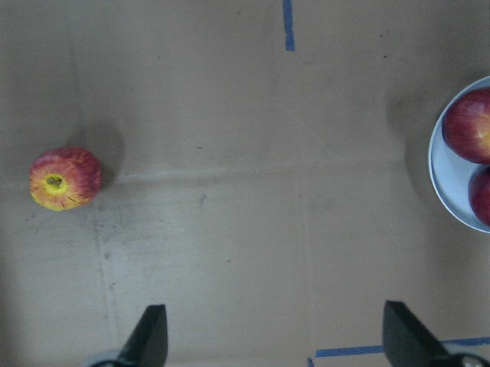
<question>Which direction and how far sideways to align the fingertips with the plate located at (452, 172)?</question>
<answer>From here, 23.1 centimetres right.</answer>
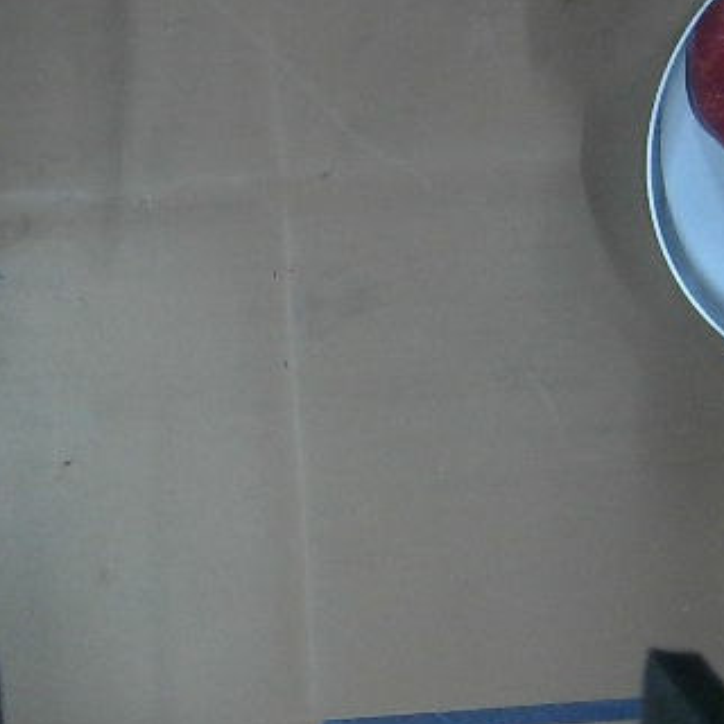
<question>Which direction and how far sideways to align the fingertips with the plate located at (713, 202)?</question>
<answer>From here, 17.6 centimetres right.</answer>
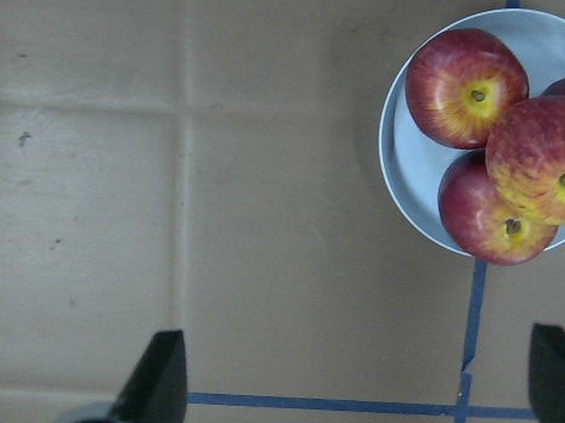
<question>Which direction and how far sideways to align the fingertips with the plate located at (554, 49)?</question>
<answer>From here, 16.1 centimetres right.</answer>
